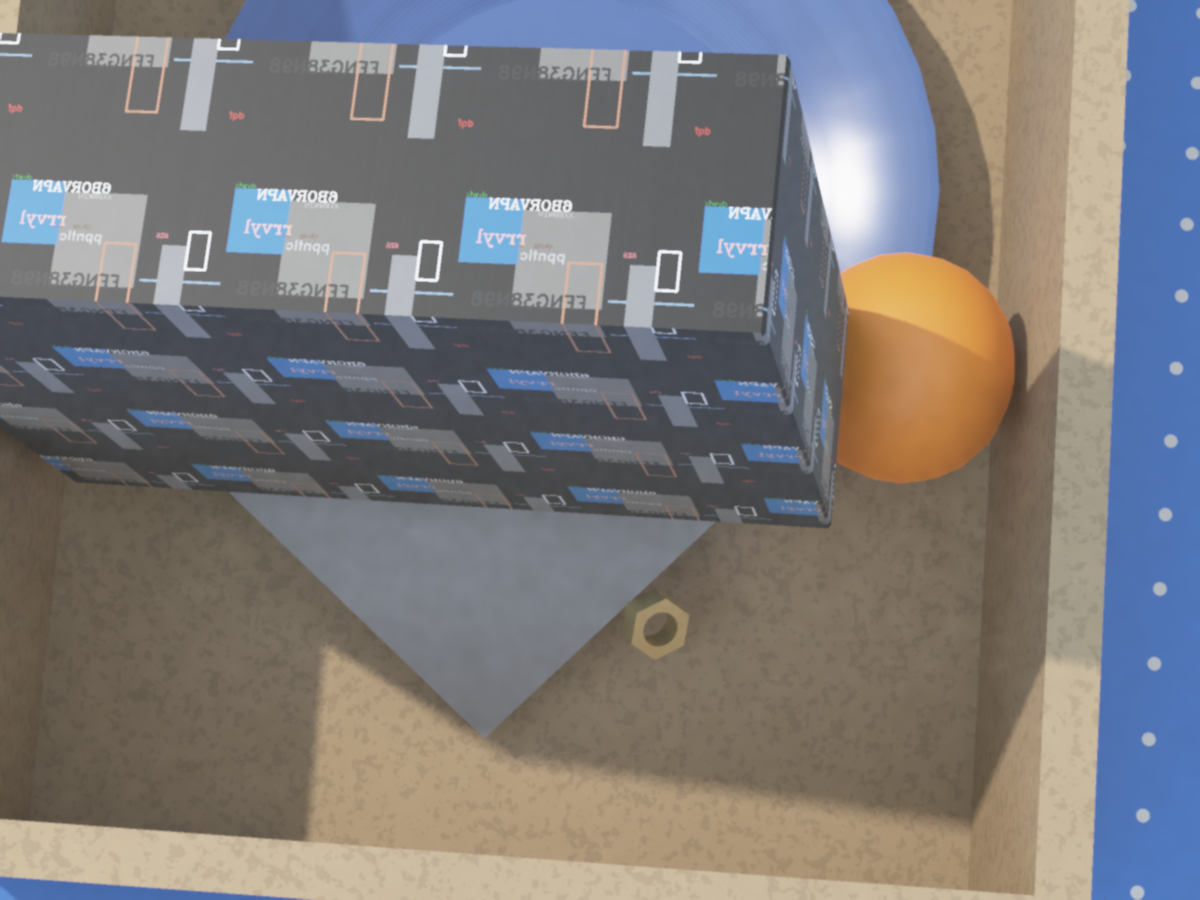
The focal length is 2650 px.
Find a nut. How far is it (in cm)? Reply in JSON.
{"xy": [666, 635], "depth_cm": 75.2}
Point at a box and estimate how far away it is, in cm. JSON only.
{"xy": [420, 275], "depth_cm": 55.5}
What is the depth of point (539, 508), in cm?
70.8
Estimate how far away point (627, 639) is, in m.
0.75
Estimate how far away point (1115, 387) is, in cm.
79.1
